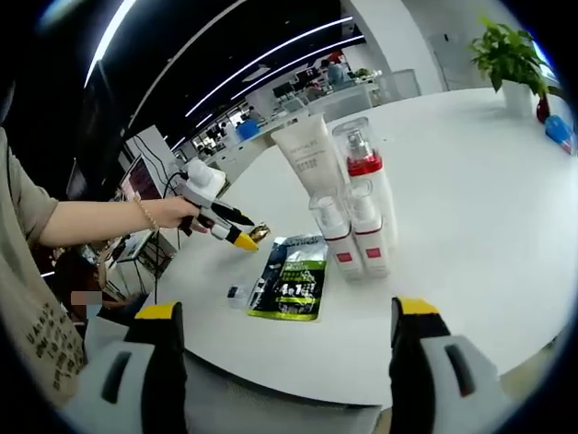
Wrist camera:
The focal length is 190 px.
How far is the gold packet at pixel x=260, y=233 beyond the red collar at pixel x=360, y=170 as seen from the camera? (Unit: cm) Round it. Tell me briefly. About 25 cm further away.
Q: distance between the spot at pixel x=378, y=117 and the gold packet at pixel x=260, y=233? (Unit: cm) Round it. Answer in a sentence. My estimate is 70 cm.
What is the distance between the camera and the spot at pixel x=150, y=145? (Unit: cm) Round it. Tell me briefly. Somewhere near 320 cm.
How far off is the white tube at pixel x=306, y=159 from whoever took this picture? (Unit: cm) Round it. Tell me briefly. Depth: 20 cm.
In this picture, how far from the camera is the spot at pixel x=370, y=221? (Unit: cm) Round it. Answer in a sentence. The depth is 16 cm.
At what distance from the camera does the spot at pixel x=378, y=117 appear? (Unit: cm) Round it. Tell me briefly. 69 cm, roughly.
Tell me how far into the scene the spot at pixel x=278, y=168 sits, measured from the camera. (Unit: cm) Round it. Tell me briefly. 75 cm, roughly.
